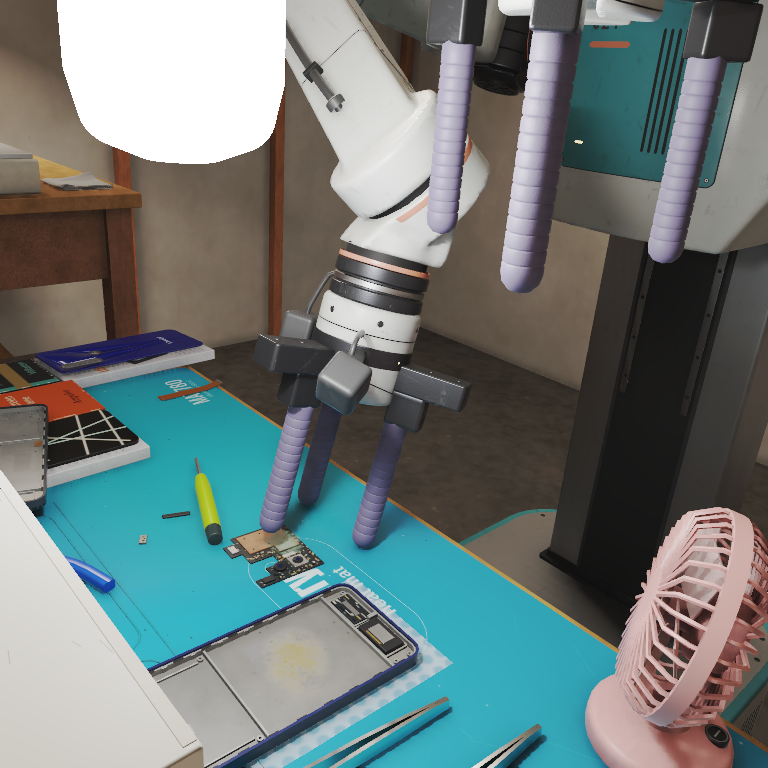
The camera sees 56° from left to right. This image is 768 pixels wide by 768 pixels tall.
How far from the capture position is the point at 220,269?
2.72m

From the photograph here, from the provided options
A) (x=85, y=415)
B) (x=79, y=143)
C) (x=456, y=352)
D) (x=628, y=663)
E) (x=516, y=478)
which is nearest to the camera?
(x=628, y=663)

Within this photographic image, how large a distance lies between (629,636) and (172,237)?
2.45m

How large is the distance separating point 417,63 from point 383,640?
9.570 feet

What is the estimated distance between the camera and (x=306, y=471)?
1.775 ft

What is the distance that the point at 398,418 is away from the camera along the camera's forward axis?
48.0 centimetres

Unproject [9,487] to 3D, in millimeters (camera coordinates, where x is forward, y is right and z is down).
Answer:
(213, -112, 31)

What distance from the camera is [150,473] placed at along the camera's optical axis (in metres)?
0.58

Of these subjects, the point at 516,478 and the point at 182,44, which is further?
the point at 516,478

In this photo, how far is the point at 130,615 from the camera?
1.405 feet

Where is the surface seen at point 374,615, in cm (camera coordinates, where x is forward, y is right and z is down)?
(43.2, -0.6, 14.0)

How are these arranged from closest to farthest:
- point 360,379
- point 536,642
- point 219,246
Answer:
point 360,379 → point 536,642 → point 219,246

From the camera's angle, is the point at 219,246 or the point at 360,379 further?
the point at 219,246

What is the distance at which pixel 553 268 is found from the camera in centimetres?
264.8

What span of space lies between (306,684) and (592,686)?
0.527 feet

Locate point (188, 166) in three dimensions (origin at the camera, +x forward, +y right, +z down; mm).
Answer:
(2496, -683, -760)

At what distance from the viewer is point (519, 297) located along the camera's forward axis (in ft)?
9.16

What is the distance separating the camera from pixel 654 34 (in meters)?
0.73

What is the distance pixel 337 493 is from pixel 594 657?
0.23m

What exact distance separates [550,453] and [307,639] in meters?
1.86

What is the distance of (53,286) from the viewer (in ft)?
7.63

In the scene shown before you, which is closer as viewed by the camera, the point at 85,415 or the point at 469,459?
the point at 85,415

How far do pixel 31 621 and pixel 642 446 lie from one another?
101.9cm
